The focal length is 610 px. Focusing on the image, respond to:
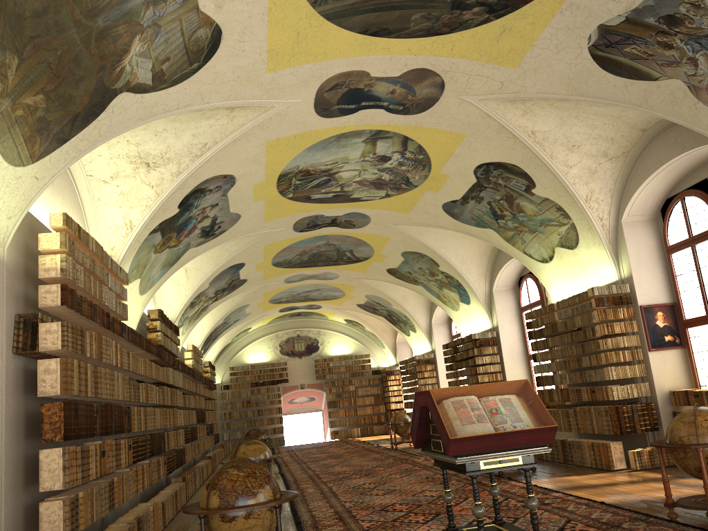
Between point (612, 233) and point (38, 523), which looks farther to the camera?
point (612, 233)

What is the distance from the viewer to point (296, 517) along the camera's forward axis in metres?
11.0

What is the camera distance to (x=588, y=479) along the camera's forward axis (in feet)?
39.0

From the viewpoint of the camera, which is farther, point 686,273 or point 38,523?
point 686,273

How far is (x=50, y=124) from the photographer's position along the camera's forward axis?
7260 millimetres

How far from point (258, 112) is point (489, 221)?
794 cm

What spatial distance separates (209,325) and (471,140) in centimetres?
1724

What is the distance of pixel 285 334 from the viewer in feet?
124

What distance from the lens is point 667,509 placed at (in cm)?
858

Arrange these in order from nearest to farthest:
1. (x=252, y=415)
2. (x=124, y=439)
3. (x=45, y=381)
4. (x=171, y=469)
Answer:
(x=45, y=381)
(x=124, y=439)
(x=171, y=469)
(x=252, y=415)

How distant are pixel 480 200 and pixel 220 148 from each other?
23.6 ft

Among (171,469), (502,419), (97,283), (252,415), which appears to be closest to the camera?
(502,419)

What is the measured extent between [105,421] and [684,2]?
10.2 m

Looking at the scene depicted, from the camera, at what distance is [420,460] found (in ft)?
60.5

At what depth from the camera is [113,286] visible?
10727 millimetres

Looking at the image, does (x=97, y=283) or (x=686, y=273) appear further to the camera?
(x=686, y=273)

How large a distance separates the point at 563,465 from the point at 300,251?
11.6 m

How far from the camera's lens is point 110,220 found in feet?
38.8

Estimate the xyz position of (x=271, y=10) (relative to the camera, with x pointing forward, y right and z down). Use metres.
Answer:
(8.30, -1.12, -3.62)

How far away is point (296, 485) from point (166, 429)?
5.51 m

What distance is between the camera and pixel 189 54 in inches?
328

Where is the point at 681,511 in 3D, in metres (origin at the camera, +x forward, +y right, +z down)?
(8.37, 4.47, 3.19)

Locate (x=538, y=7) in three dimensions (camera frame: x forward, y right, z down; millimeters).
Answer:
(8991, 2702, -3957)
